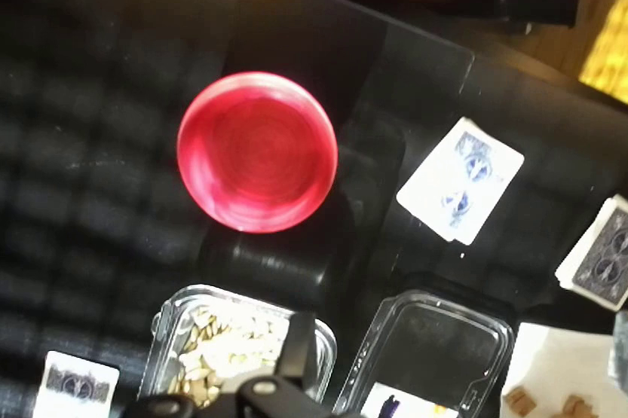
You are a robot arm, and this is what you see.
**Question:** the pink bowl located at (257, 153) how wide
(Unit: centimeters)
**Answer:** 12.5 cm

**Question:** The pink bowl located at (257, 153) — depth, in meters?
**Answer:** 0.471 m

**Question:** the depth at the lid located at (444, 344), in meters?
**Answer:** 0.527 m

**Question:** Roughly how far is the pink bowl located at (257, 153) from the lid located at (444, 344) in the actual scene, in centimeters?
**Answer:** 24.6 cm

